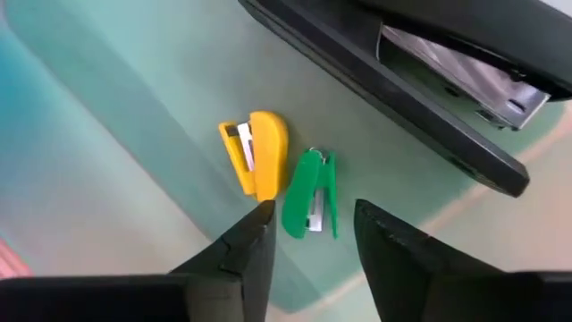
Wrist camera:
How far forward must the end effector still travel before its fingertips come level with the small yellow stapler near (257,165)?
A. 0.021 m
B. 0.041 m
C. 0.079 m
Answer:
A
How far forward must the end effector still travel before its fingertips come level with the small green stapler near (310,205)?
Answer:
0.015 m
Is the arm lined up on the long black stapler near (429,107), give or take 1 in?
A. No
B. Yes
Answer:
A
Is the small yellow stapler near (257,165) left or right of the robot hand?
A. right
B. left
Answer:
B
